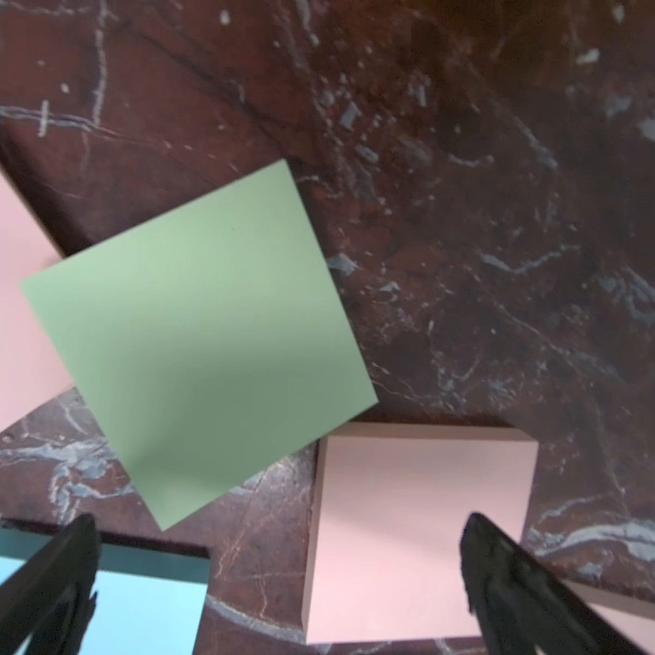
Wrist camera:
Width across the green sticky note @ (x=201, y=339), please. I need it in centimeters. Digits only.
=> 7.8
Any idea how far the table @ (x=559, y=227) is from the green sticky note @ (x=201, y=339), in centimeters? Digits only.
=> 12.8
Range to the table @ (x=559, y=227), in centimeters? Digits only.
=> 12.9
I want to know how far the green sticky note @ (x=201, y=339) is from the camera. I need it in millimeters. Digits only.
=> 108
